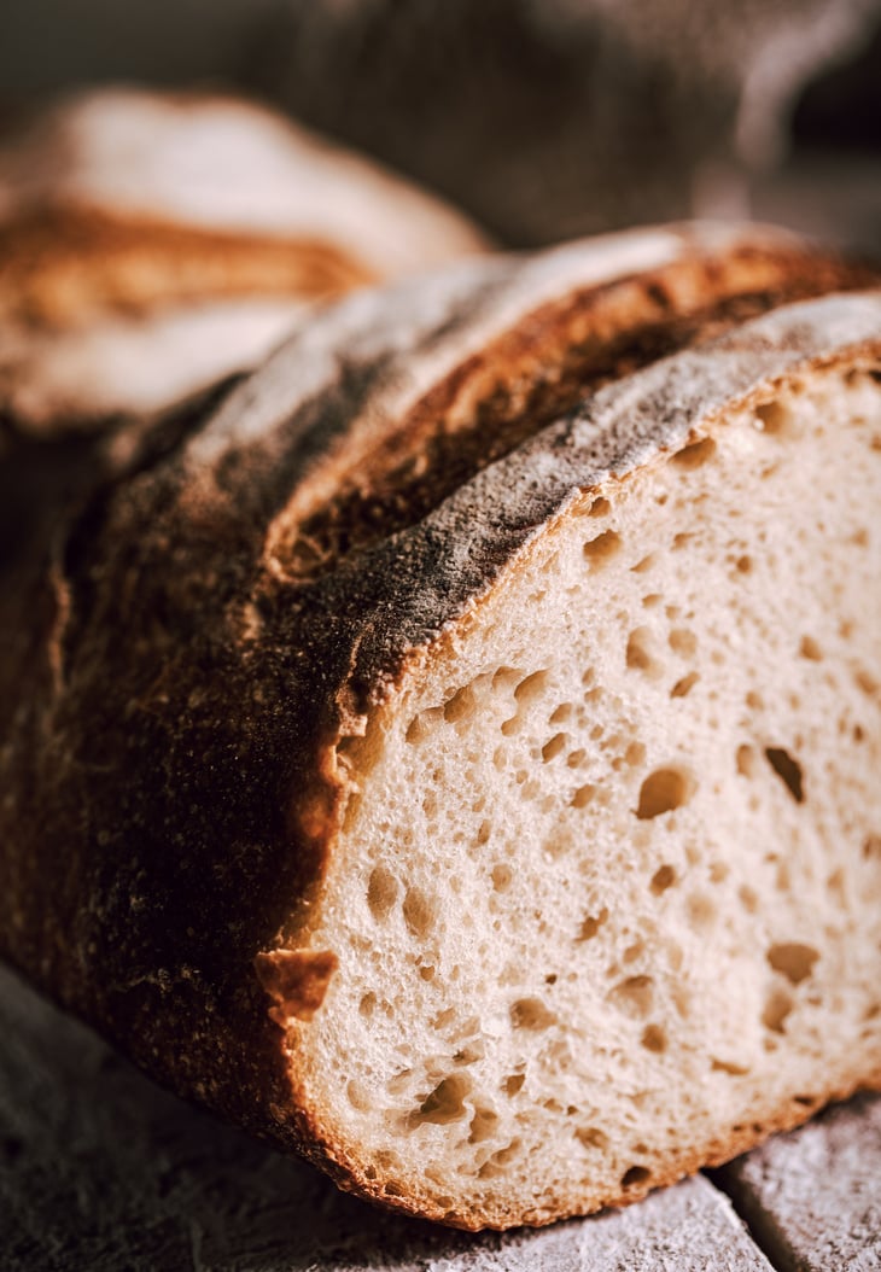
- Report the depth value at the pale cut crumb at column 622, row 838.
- In this image, the depth of the pale cut crumb at column 622, row 838 is roughly 17.5 centimeters.
